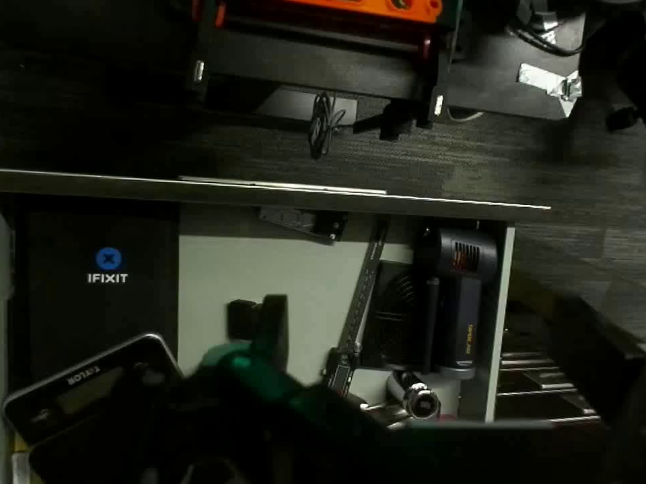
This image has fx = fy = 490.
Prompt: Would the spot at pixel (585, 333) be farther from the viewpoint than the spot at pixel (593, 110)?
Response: Nope

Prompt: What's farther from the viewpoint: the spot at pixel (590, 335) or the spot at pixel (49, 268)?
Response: The spot at pixel (49, 268)

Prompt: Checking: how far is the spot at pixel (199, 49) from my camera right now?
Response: 43 centimetres

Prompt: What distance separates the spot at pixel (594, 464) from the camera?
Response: 8 centimetres

